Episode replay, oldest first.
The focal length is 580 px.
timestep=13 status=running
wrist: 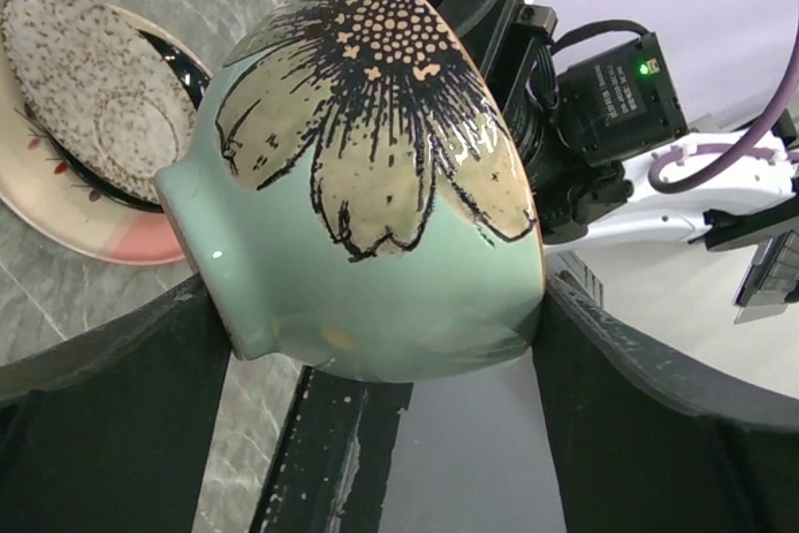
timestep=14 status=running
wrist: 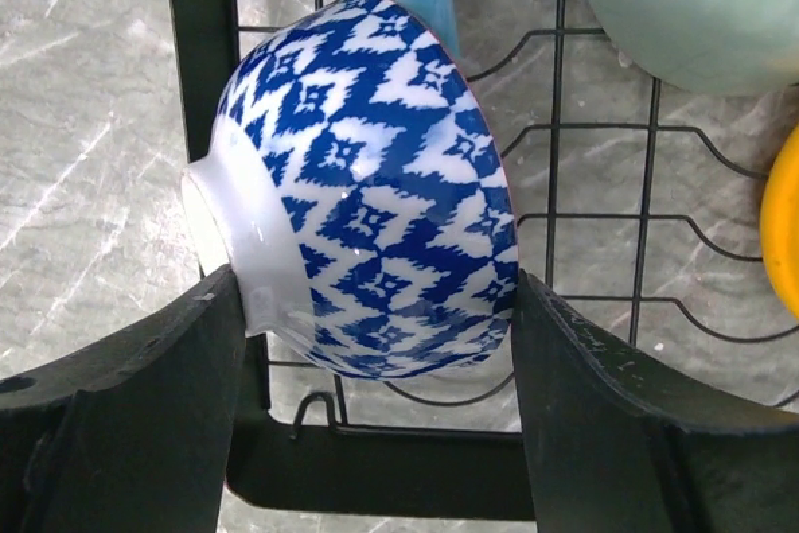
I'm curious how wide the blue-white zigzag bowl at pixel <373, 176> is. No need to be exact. Somewhere near 65 millimetres.
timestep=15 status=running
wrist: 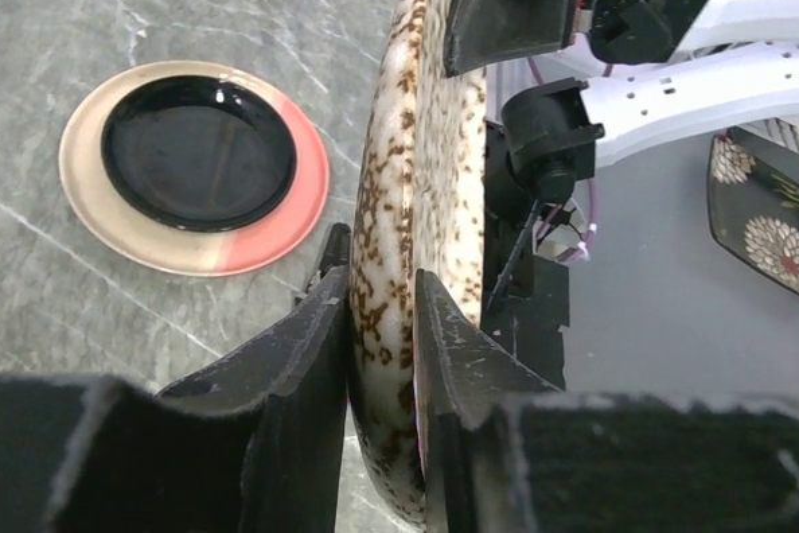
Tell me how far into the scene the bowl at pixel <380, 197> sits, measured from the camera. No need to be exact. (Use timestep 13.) About 115 millimetres from the camera.
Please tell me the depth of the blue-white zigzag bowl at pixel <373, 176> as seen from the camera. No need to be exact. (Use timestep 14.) That's 124 millimetres.
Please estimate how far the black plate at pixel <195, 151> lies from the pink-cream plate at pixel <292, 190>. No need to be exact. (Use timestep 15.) It's about 85 millimetres.
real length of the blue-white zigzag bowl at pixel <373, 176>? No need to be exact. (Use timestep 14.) Probably 94 millimetres.
